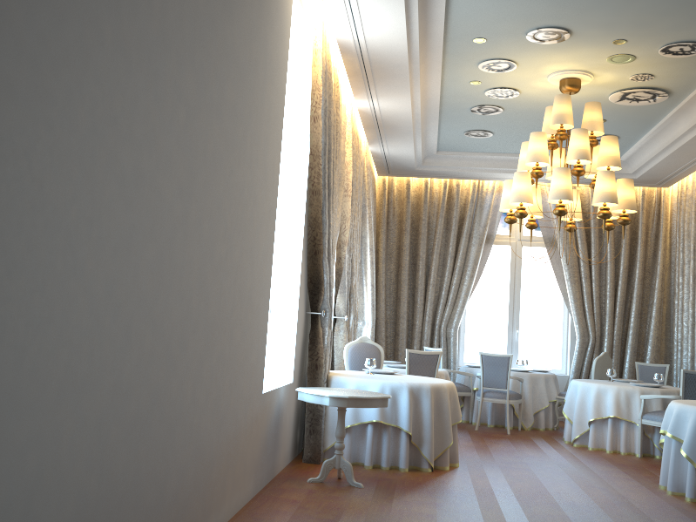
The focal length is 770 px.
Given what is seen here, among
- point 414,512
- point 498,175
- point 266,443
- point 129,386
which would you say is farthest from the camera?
point 498,175

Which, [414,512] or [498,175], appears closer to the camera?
[414,512]

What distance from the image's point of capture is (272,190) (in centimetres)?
588

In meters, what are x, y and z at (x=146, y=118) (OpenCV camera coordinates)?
(-0.85, -0.60, 3.23)

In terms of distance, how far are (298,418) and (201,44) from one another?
4724 mm

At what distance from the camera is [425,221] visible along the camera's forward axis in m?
13.7

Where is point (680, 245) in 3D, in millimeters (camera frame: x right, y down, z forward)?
(5400, -261, 12796)

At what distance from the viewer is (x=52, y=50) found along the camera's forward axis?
2.40 m

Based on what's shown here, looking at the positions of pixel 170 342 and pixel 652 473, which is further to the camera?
pixel 652 473

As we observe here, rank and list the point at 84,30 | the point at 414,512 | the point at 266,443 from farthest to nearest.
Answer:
the point at 266,443
the point at 414,512
the point at 84,30

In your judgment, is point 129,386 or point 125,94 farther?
point 129,386

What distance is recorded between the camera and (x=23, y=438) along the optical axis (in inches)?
93.9

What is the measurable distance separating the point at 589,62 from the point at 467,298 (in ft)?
19.0

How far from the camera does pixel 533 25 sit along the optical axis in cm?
744

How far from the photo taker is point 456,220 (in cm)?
1368

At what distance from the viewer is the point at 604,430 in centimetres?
1004

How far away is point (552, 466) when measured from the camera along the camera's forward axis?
8413mm

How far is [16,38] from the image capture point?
7.16ft

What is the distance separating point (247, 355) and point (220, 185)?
1450 mm

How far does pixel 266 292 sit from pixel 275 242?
162 centimetres

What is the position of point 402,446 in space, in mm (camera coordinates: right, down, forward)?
(521, 1771, 7474)

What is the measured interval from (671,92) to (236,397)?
674cm

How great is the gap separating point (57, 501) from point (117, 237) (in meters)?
0.99
